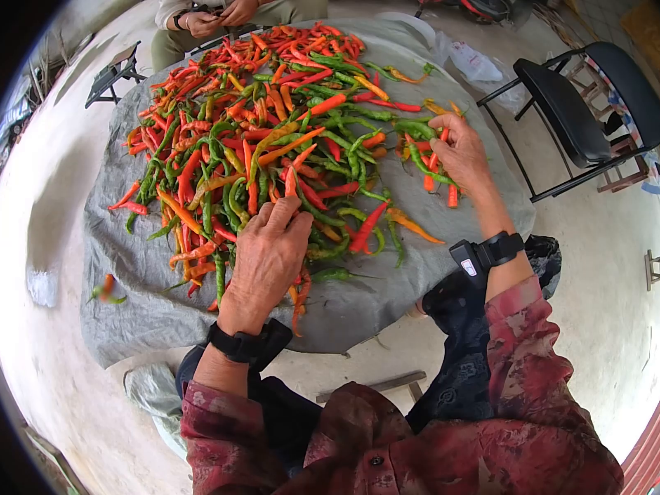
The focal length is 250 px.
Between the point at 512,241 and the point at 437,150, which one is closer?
the point at 512,241

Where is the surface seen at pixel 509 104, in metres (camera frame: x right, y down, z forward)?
(0.902, -0.770, 0.915)

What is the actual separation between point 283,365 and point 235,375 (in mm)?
519

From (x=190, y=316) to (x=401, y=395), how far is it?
65.0 cm

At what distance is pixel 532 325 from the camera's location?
219 mm

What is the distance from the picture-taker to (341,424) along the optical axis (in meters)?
0.338

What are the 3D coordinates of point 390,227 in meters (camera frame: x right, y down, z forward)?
(0.088, -0.029, 0.361)

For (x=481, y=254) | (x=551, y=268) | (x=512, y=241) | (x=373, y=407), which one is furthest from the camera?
(x=551, y=268)

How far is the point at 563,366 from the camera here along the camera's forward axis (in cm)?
15.9

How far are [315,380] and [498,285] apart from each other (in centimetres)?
62.0

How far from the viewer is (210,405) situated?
21.6cm

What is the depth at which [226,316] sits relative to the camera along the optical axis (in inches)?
9.70

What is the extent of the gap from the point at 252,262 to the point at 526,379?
31.6 centimetres

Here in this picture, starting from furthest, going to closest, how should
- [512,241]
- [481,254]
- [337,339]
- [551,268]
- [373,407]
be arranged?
[551,268]
[373,407]
[337,339]
[481,254]
[512,241]

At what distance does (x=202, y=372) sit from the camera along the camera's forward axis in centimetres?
23.2

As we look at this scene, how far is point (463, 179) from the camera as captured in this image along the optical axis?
26.8cm

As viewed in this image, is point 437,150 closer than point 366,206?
Yes

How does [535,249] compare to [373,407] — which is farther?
[535,249]

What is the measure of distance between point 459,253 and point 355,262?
14.3 centimetres

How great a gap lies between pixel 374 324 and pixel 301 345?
0.342ft

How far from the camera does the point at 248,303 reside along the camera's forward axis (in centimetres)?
25.0

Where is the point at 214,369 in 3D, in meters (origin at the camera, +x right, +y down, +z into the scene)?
(-0.128, 0.128, 0.230)

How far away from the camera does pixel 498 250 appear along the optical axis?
9.84 inches
